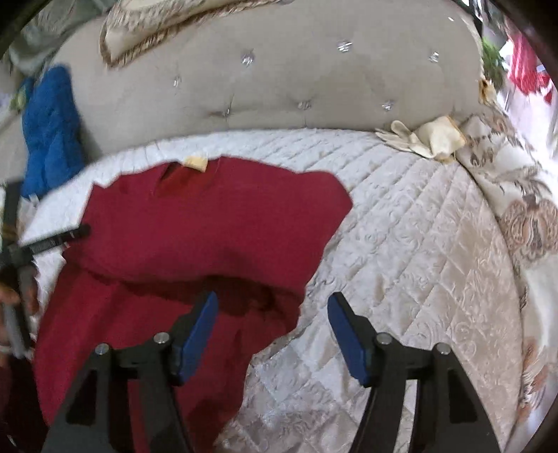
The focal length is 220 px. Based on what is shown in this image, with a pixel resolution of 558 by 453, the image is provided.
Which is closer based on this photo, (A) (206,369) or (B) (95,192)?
(A) (206,369)

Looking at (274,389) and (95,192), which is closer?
(274,389)

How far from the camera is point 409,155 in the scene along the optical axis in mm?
285

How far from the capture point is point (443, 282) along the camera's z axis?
0.153 meters

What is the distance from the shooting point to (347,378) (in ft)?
0.390

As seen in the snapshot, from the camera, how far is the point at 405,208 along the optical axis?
21.3 cm

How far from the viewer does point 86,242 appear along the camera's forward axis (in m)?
0.197

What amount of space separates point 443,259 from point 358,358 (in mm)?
168

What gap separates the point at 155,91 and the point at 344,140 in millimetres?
405

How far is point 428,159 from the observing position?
0.933 ft

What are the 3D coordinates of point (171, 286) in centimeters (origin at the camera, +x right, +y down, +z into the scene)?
(-9.5, 5.2, 17.1)

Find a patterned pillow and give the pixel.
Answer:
[167, 18]

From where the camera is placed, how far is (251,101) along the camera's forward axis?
34.4 cm

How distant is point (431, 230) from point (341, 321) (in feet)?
0.572

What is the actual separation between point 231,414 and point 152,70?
0.566 meters

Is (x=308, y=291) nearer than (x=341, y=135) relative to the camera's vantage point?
Yes

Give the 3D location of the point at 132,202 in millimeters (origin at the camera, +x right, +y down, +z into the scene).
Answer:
(-196, -36, 242)

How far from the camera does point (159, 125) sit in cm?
40.6
